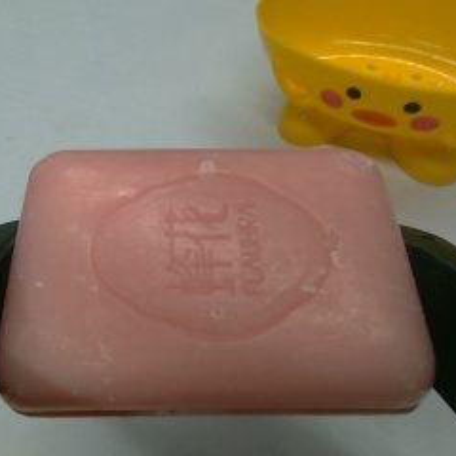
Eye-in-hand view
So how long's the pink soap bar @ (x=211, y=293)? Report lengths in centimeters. 7.1
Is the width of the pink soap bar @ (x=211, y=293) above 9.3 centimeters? no
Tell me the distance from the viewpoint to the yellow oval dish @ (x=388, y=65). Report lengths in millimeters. 201
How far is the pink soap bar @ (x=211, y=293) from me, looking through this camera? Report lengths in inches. 2.7
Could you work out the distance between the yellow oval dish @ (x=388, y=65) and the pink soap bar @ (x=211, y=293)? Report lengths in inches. 7.4
